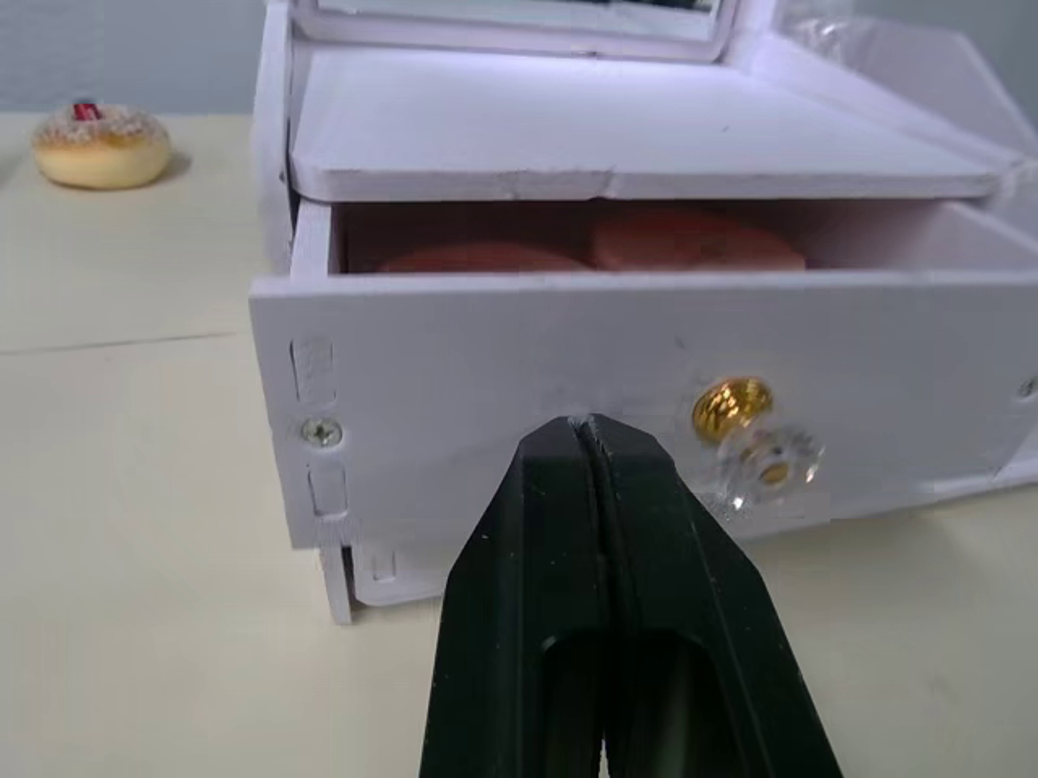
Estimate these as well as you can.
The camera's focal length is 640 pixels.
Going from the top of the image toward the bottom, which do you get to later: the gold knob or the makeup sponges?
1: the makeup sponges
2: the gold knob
2
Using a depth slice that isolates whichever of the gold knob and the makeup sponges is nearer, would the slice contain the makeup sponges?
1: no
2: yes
1
